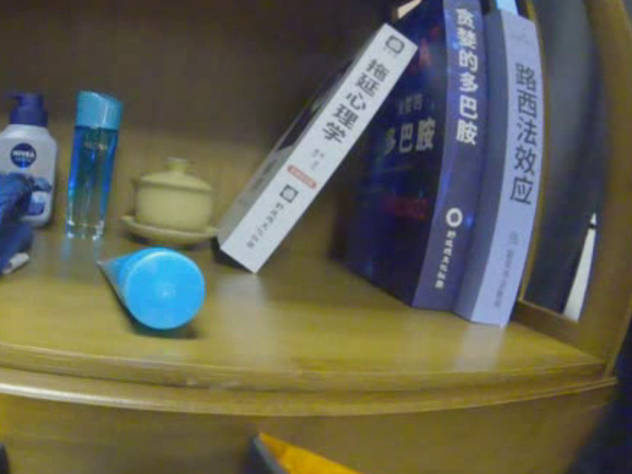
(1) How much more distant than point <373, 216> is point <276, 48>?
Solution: How much farther point <276, 48> is than point <373, 216> from the camera: 7.4 centimetres.
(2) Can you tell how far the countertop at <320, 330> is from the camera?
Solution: From where the picture was taken, the countertop at <320, 330> is about 22.0 centimetres away.
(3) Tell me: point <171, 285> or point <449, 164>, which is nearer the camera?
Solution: Out of point <171, 285> and point <449, 164>, closest to the camera is point <171, 285>.
